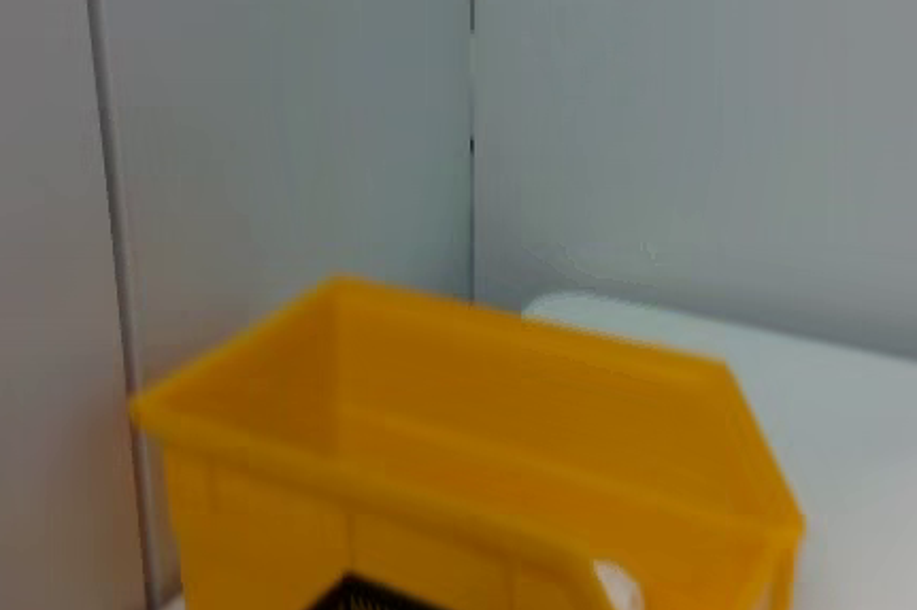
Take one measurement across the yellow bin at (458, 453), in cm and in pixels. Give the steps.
True size ≈ 23.9 cm
Edge pixels: (164, 453), (797, 551)
Apparent size = √((797 - 164)² + (551 - 453)²) = 641 px
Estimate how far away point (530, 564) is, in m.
0.405
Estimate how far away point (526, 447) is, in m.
0.546
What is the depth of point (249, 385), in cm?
53.3
